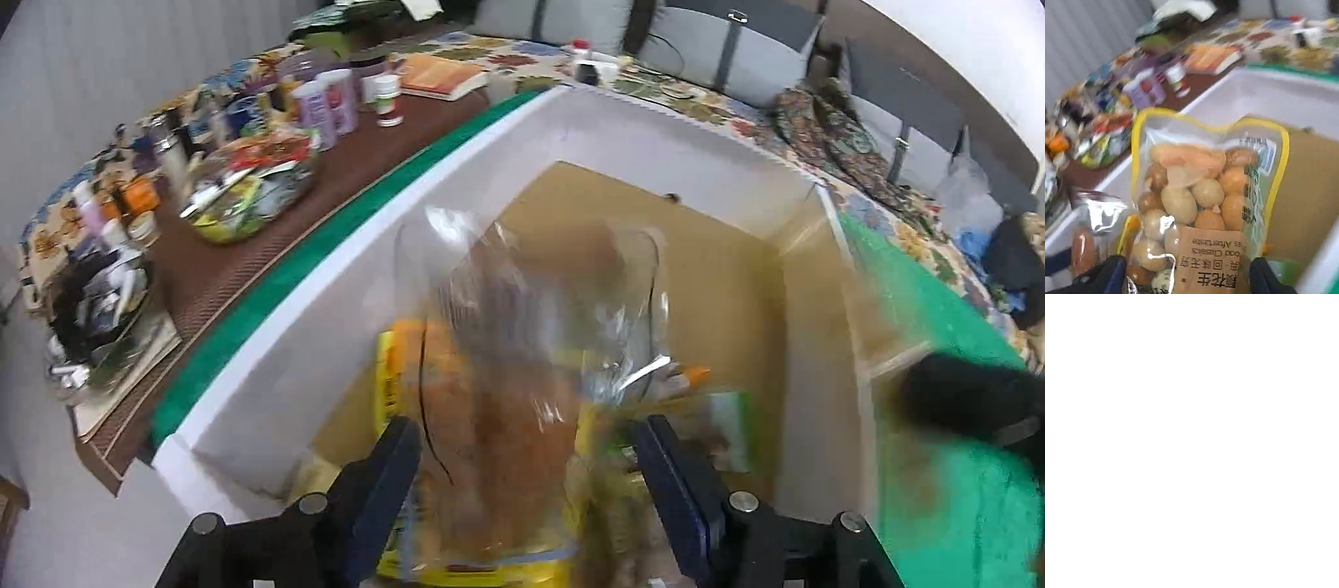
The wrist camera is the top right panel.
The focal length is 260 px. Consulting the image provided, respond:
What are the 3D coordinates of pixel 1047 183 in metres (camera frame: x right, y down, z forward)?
(-0.426, 0.092, 0.667)

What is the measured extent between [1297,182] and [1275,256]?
0.398 ft

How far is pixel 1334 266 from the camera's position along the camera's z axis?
0.170 meters

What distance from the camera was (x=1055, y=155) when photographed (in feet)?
2.798

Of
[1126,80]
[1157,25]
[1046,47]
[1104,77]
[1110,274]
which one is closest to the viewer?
[1110,274]

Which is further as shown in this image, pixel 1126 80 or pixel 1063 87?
pixel 1063 87

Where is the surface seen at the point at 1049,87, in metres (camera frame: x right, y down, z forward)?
(-1.509, -0.704, 2.428)

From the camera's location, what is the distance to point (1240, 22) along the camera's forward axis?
4.611 feet

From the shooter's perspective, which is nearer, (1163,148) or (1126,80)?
(1163,148)

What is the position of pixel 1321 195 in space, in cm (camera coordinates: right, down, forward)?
(18.2, 6.1, 32.1)

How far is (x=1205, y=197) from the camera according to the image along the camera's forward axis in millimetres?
128

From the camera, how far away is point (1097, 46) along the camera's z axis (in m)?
2.667

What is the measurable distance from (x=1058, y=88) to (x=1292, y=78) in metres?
2.709

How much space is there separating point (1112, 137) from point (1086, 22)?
2448 mm

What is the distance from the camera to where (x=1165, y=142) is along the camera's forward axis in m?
0.158

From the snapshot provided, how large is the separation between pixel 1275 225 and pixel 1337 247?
0.140m

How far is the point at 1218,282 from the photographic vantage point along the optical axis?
105 millimetres

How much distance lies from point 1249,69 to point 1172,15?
3.720ft

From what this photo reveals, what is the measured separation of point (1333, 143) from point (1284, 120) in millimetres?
111

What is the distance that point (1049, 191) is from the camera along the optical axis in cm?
63.1

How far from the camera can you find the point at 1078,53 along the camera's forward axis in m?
2.539

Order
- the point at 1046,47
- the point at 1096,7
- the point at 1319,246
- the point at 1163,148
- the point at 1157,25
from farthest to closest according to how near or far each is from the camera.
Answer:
the point at 1096,7 → the point at 1046,47 → the point at 1157,25 → the point at 1319,246 → the point at 1163,148

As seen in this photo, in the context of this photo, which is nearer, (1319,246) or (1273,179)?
(1273,179)
